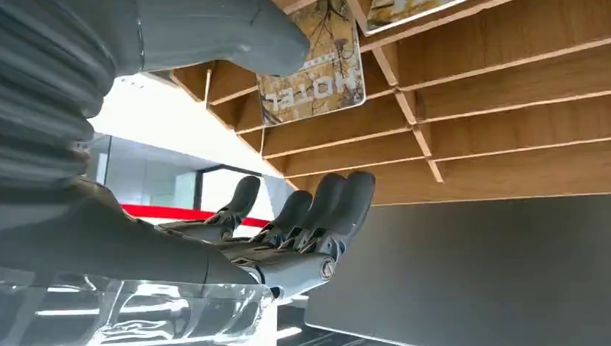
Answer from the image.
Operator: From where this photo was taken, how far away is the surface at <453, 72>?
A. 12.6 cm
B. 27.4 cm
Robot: A.
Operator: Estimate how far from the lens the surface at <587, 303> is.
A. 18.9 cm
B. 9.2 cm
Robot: A.
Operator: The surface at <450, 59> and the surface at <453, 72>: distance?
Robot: 0.7 cm
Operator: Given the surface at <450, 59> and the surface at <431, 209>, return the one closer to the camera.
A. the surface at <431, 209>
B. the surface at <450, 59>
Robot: B.
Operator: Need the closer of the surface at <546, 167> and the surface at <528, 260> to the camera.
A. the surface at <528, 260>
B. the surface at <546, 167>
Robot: B.
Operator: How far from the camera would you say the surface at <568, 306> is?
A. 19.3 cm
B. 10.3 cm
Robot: A.
